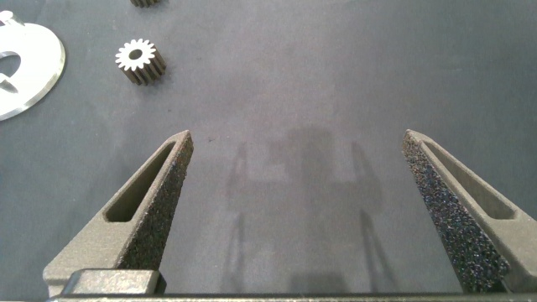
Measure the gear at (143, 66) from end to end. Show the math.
Actual size ≈ 4.6 cm
Endpoints: (128, 43), (153, 81)
Size in the image = √((153 - 128)² + (81 - 43)²) = 45 px
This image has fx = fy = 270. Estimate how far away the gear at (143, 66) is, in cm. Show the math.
Depth = focal length · actual size / size in the image = 270 · 4.6 / 45 = 27.6 cm
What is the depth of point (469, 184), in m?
0.09
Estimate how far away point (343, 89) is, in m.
0.27
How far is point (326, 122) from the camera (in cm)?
25.9
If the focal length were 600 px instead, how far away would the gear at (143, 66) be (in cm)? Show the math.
Depth = focal length · actual size / size in the image = 600 · 4.6 / 45 = 61.3 cm
